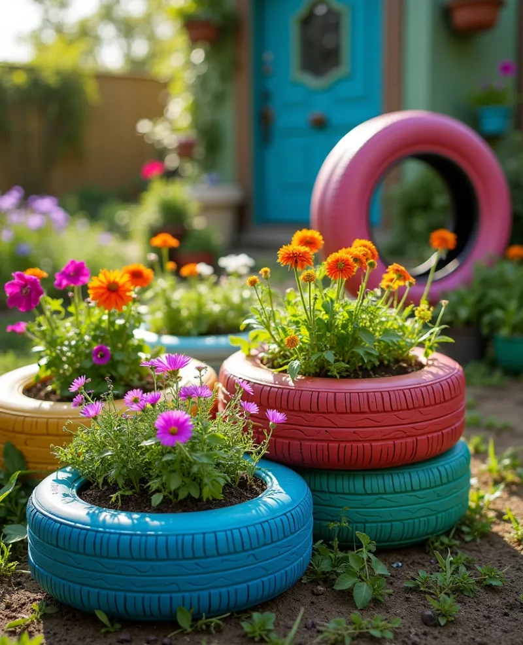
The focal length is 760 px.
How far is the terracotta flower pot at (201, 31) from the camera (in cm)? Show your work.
Edge pixels: (185, 28), (220, 29)
Real span: about 38.5 cm
Apparent span = sqrt((220 - 185)^2 + (29 - 28)^2) = 35 px
Depth = focal length * real span / apparent span = 760 * 38.5 / 35 = 836.0 cm
